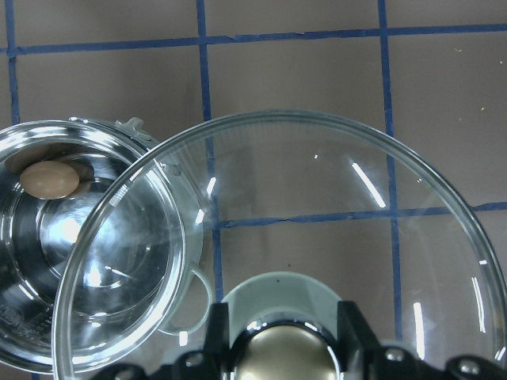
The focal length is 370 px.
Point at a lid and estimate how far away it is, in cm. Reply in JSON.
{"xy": [312, 194], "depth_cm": 47.4}
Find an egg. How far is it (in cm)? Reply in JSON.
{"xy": [46, 180], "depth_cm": 38.7}
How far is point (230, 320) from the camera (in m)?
0.154
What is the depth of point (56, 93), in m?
0.461
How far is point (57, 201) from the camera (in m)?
0.427
